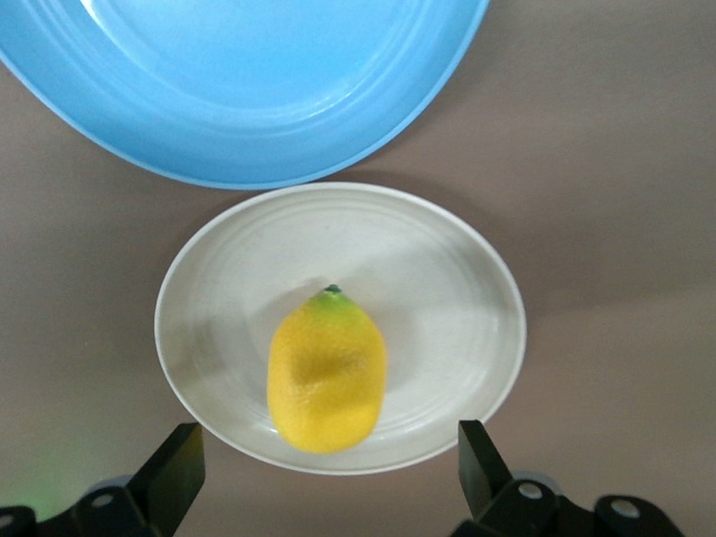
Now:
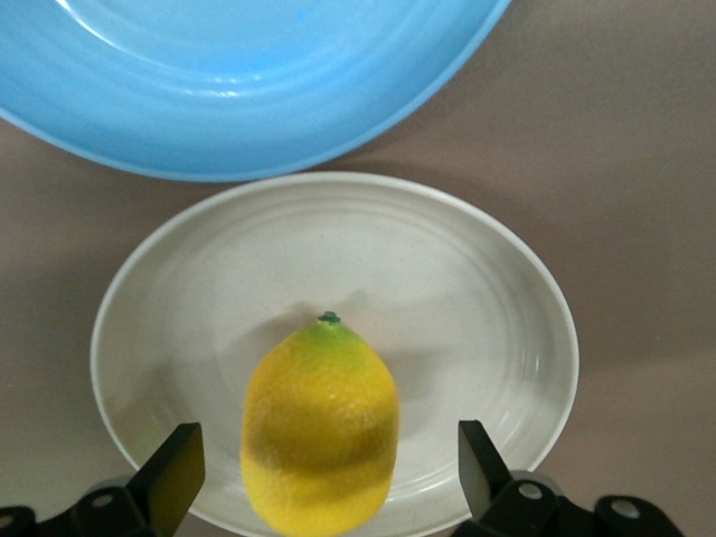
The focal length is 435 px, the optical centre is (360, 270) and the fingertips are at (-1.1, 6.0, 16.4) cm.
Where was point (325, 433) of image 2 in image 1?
[330, 372]
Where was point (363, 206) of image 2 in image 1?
[358, 204]
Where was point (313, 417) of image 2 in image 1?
[321, 360]
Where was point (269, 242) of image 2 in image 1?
[286, 232]
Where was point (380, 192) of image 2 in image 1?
[372, 196]
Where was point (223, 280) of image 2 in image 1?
[251, 261]
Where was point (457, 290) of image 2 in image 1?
[432, 268]
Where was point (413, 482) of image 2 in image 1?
[401, 424]
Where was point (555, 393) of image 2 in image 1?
[510, 348]
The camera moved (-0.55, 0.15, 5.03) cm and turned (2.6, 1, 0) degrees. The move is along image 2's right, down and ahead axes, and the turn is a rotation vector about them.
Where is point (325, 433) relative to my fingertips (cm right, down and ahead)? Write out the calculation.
In image 1: (330, 372)
Lens distortion: small
Without the rotation = (330, 372) rotated by (-2.6, -1, 0) degrees = (322, 393)
Disparity in y = 393 - 433 = -40 px
Pixels from centre = 393 - 270 = 123 px
Depth = (focal length * move down - pixels from centre * move ahead) / disparity = (435 * 0.15 - 123 * 5.03) / (-40) = (65.25 - 618.69) / (-40) = -553.44 / (-40) = 13.8 cm
Right of the camera = (x - centre x) * depth / focal length = (325 - 360) * 13.8 / 435 = -1.1 cm
Down from the camera = (y - centre y) * depth / focal length = (433 - 270) * 13.8 / 435 = 5.2 cm
Offset = (right, down, depth) - fingertips = (-1.1, 5.2, 13.8) - (-1.1, 6.0, 16.4) = (0.0, -0.8, -2.6) cm
Between the fingers? maybe
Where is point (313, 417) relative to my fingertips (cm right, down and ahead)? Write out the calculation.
In image 1: (321, 360)
Lens distortion: small
Without the rotation = (321, 360) rotated by (-2.6, -1, 0) degrees = (313, 381)
Disparity in y = 381 - 417 = -36 px
Pixels from centre = 381 - 270 = 111 px
Depth = (focal length * move down - pixels from centre * move ahead) / disparity = (435 * 0.15 - 111 * 5.03) / (-36) = (65.25 - 558.33) / (-36) = -493.08 / (-36) = 13.7 cm
Right of the camera = (x - centre x) * depth / focal length = (313 - 360) * 13.7 / 435 = -1.5 cm
Down from the camera = (y - centre y) * depth / focal length = (417 - 270) * 13.7 / 435 = 4.6 cm
Offset = (right, down, depth) - fingertips = (-1.5, 4.6, 13.7) - (-1.1, 6.0, 16.4) = (-0.4, -1.4, -2.7) cm
Between the fingers? maybe
